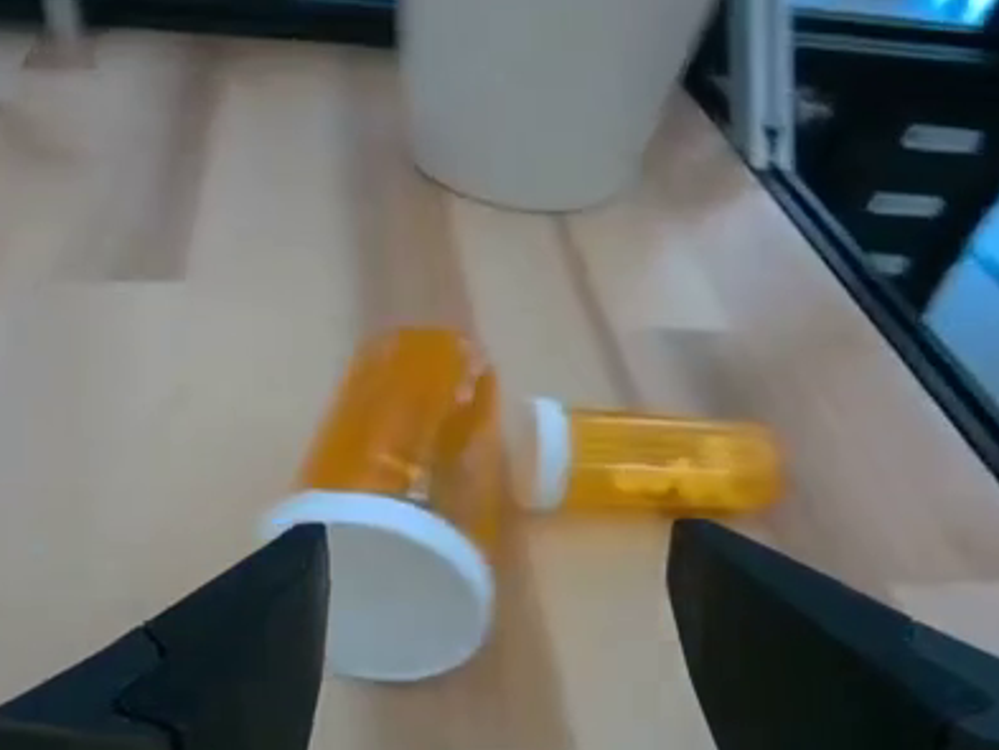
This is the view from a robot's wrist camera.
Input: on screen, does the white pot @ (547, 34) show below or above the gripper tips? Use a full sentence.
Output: The white pot @ (547, 34) appears above the gripper tips in the frame.
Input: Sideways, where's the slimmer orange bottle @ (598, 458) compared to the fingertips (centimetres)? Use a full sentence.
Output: I need to move sideways to line up with the slimmer orange bottle @ (598, 458), and the move is 3 cm to the right.
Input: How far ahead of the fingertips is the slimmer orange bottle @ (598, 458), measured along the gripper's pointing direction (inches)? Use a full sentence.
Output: Moving straight along its axis, the tool tip reaches the level of the slimmer orange bottle @ (598, 458) after 3 in.
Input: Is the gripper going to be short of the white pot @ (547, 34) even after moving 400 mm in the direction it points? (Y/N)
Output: N
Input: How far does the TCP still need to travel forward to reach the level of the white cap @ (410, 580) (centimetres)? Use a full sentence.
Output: In the pointing direction, the distance still to close between the jaws and the white cap @ (410, 580) is 3 cm.
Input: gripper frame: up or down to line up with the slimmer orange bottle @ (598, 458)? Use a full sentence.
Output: To aim directly at the slimmer orange bottle @ (598, 458), the end effector must shift, in its own frame, down.
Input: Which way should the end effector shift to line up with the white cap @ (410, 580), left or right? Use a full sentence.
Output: Horizontally, the white cap @ (410, 580) is offset from the gripper to the left.
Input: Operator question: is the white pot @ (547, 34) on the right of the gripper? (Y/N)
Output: Y
